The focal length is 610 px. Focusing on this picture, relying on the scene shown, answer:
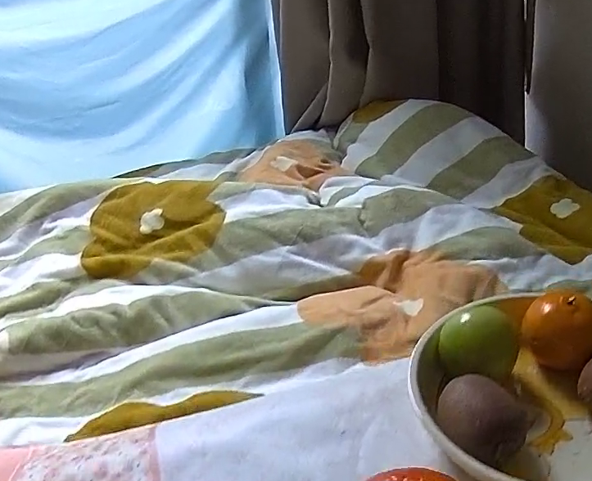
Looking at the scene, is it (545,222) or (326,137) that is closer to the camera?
(545,222)

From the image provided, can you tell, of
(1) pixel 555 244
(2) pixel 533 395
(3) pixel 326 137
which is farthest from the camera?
(3) pixel 326 137

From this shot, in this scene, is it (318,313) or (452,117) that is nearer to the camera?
(318,313)

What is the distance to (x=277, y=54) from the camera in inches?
54.05

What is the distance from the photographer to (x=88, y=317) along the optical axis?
2.754 feet

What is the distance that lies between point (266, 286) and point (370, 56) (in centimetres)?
63.7

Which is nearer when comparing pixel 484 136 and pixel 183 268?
pixel 183 268

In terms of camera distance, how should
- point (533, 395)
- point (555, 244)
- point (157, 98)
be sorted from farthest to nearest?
point (157, 98) > point (555, 244) > point (533, 395)

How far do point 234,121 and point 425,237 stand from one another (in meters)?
0.811

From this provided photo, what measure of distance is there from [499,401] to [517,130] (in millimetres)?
1314

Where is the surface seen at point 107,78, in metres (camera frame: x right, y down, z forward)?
(-0.476, -0.422, 1.453)

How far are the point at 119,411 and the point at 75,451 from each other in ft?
0.988

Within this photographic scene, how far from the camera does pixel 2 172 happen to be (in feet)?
4.753

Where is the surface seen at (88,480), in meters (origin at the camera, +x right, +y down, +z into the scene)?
(-0.145, 0.151, 0.371)

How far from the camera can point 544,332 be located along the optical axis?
39.1cm

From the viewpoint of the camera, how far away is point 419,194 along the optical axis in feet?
3.221

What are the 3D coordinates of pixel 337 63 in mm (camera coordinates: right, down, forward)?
(76, -382, 1273)

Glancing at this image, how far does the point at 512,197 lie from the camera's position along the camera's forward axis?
3.465 feet

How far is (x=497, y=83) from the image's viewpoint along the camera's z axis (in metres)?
1.469

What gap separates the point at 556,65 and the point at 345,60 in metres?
0.511

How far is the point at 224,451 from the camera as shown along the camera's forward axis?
0.382 metres

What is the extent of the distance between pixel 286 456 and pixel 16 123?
52.88 inches

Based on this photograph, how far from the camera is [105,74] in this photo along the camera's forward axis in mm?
1450
